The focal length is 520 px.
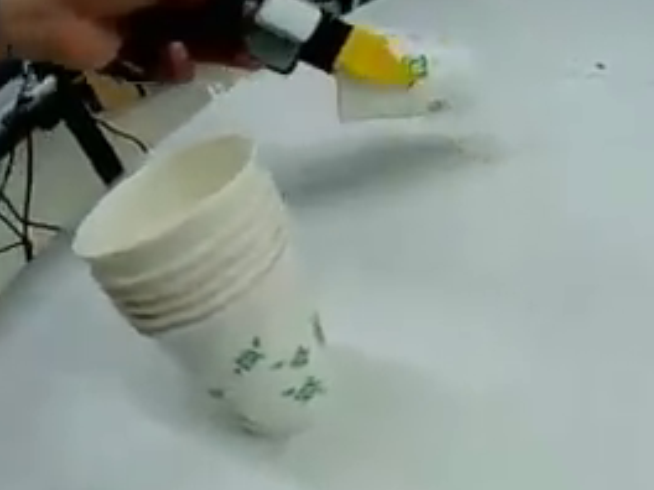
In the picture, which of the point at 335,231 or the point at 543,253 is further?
the point at 335,231

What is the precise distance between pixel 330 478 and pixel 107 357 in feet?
0.634

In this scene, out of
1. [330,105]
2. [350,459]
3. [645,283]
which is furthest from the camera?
[330,105]

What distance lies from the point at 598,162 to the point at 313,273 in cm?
20.8

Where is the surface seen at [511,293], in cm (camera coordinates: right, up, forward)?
(9.2, -2.2, 24.8)

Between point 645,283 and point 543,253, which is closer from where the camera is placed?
point 645,283

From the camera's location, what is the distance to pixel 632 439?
0.165 metres

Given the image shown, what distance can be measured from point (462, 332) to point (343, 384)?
6.2 centimetres

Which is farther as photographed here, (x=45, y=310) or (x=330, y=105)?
(x=330, y=105)

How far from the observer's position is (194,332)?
17.2 centimetres

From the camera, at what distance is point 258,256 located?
0.171 metres

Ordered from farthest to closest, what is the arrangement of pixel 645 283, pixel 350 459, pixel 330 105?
pixel 330 105 → pixel 645 283 → pixel 350 459

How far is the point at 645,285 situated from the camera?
0.731 ft

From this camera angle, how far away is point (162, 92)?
4.447 metres

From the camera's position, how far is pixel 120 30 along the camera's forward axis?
0.899 ft

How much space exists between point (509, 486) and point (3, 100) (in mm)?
602

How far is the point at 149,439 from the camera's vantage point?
0.246m

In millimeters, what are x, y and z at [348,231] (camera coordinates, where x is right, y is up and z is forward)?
(14, 9, 338)

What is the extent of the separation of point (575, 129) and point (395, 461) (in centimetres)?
29.7

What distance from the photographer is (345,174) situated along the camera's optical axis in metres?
0.404

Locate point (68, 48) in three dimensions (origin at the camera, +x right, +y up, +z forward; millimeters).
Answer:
(-146, 122, 261)

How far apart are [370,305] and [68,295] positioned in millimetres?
286

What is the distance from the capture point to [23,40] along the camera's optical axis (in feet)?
0.810
